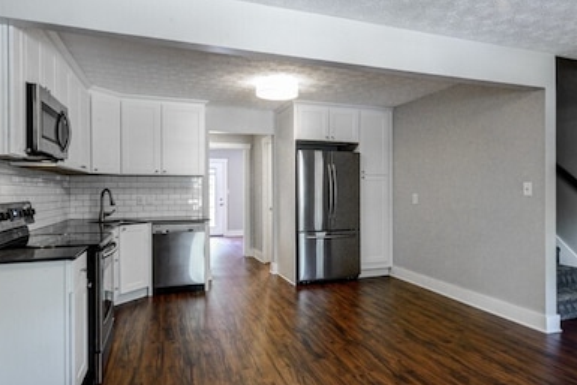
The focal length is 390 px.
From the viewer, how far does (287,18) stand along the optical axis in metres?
2.37

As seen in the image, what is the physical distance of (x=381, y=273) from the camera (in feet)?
17.1

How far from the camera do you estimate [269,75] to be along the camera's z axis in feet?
11.9

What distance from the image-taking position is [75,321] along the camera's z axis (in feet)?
6.78

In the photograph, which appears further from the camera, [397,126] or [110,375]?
[397,126]

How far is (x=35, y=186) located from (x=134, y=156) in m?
1.22

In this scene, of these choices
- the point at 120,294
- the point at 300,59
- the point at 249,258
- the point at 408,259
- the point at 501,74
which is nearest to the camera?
the point at 300,59

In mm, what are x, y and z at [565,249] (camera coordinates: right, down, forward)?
(2918, 599, 3993)

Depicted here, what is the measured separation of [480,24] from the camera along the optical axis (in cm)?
255

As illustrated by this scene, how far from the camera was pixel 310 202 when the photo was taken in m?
4.73

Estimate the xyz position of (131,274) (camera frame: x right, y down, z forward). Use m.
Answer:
(-1.60, 0.84, 4.03)

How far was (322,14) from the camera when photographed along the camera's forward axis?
2.42 metres

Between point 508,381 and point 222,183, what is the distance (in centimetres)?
774

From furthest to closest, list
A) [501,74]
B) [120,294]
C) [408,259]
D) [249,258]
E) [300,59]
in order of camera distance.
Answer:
[249,258], [408,259], [120,294], [501,74], [300,59]

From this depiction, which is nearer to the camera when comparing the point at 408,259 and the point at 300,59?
the point at 300,59

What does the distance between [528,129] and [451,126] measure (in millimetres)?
952

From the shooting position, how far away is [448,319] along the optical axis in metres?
3.47

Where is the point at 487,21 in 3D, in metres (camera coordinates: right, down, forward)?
(1.31, -1.12, 2.51)

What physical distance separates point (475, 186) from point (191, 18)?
10.2 feet

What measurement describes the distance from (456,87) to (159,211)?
3.74 metres

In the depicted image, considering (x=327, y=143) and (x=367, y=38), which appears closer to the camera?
(x=367, y=38)

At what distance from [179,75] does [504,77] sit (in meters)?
2.77

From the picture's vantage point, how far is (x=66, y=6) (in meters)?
1.98
